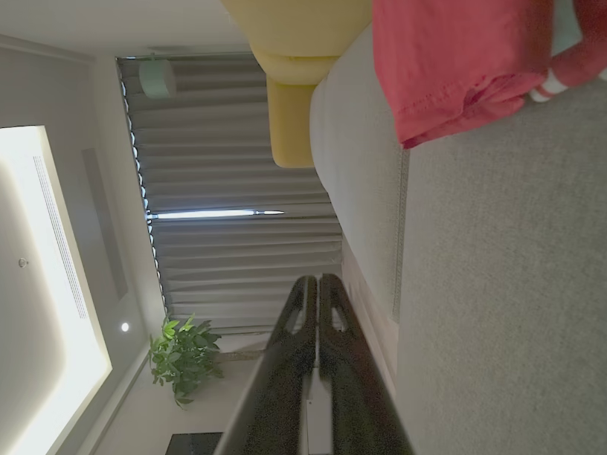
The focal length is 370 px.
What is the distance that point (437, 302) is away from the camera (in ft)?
0.924

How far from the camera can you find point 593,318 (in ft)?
0.442

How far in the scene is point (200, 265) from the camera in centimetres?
407.3

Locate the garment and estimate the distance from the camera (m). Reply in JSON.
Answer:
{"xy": [470, 42], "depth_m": 0.147}

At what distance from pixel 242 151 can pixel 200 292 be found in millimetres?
1668

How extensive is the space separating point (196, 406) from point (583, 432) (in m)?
3.660

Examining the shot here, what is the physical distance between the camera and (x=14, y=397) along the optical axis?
8.183ft

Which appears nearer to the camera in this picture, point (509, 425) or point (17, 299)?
point (509, 425)

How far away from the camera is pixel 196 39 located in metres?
2.724

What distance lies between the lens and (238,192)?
3.825m

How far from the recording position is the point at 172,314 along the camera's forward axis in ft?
13.958

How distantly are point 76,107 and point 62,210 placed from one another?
93.1cm

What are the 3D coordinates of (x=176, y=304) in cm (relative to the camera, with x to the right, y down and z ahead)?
(-146.5, 89.3, 422.0)

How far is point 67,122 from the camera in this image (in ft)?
10.220

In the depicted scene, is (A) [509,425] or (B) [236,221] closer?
(A) [509,425]

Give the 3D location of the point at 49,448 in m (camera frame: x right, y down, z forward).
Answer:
(-1.865, 1.618, 2.551)

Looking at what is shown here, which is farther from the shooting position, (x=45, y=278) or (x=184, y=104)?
(x=184, y=104)

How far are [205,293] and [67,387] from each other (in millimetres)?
1574
